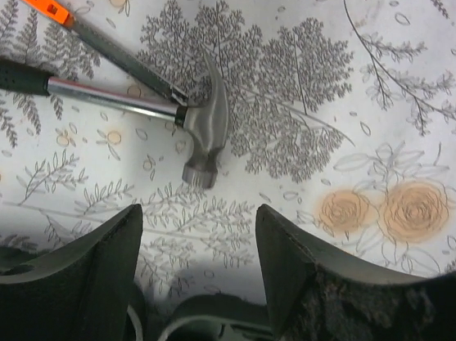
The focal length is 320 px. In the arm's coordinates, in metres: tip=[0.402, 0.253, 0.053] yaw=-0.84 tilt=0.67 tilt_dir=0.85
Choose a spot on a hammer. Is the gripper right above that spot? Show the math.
Hammer: pixel (130, 101)
Where the gripper would land: (204, 191)
Error right in the image ≈ -0.042 m
Error up in the image ≈ 0.051 m
Image right, in the arm's axes = (cos(yaw), sin(yaw)) = (cos(-0.84), sin(-0.84)) = (0.667, -0.745)
Image up, in the arm's axes = (-sin(yaw), cos(yaw)) = (0.745, 0.667)
Move = error right · image right + error up · image up = -0.042 · (0.667, -0.745) + 0.051 · (0.745, 0.667) = (0.010, 0.065) m
Target = tip + move = (0.402, 0.253) + (0.010, 0.065) = (0.412, 0.318) m
Length of the move = √(0.010² + 0.065²) = 0.066 m
Lined up (within 0.02 m)? 0.066 ≥ 0.02, so no
